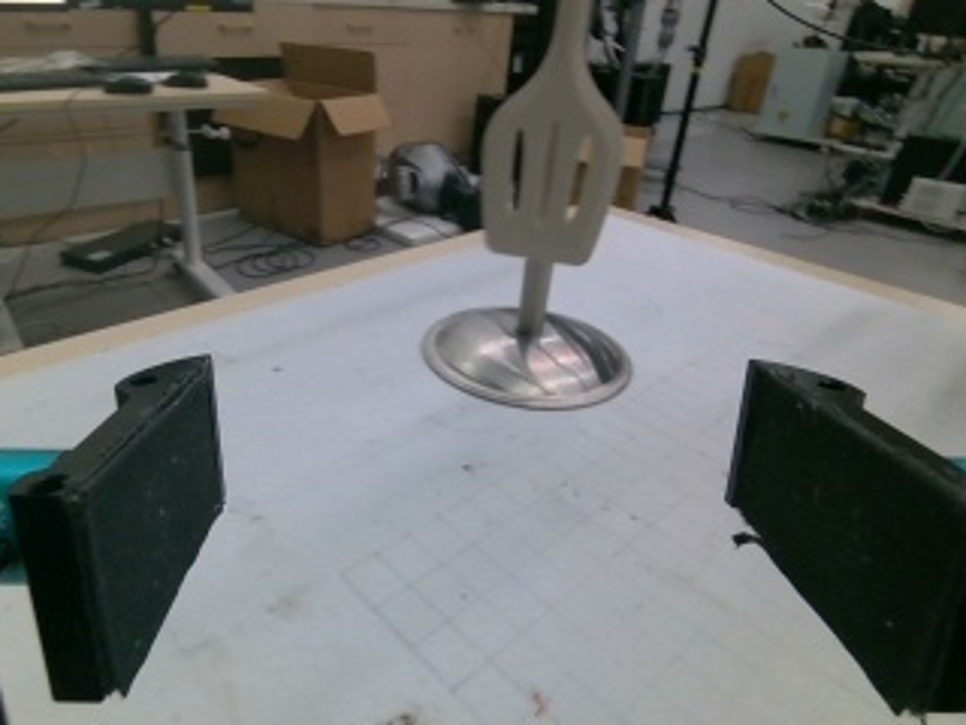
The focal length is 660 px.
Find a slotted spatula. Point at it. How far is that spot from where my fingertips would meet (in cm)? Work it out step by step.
Where the fingertips would meet: at (466, 405), depth ≈ 11.4 cm
Slotted spatula: at (550, 143), depth ≈ 39.7 cm
Forward = object depth − fingertip depth = 39.7 − 11.4 = 28.3 cm
Right of the fingertips ≈ 7.5 cm
Down from the fingertips ≈ -14.0 cm
Total distance = √(forward² + right² + down²) = √(28.3² + 7.5² + (-14.0)²) = 32.5 cm
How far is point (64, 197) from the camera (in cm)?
182.2
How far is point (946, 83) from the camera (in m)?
3.19
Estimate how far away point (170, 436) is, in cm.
8.1
